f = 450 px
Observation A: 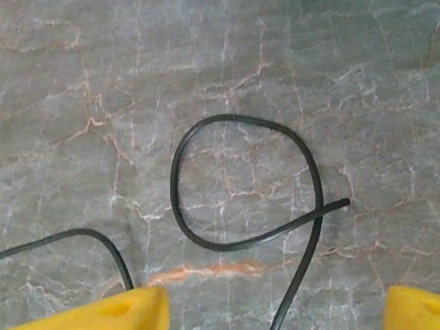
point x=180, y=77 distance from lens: 0.242 m.
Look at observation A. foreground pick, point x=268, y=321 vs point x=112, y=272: Point x=268, y=321.
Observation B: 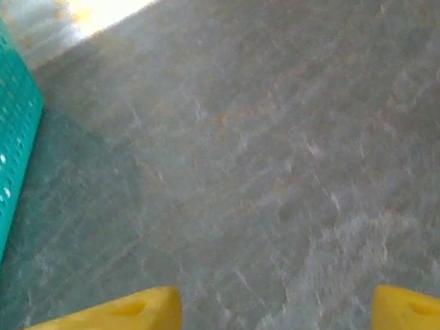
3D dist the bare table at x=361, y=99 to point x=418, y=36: 0.066 m.
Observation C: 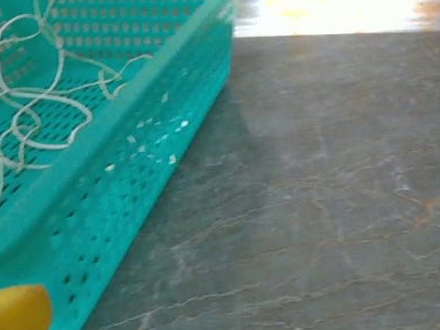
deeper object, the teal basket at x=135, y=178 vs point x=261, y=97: Point x=261, y=97.
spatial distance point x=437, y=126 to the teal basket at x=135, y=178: 0.222 m.
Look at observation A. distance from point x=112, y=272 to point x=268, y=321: 0.082 m.
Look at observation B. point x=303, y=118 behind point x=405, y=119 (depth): 0.039 m.
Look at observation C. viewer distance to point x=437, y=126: 0.317 m.
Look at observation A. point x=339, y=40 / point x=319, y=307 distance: 0.118 m.
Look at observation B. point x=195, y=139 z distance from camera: 0.319 m.
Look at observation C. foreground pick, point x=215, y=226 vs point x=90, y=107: Point x=215, y=226.
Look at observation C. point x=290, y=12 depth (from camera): 0.472 m.
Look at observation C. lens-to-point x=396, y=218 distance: 0.255 m.
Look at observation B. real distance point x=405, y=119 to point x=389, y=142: 0.019 m.
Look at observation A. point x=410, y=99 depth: 0.176 m.
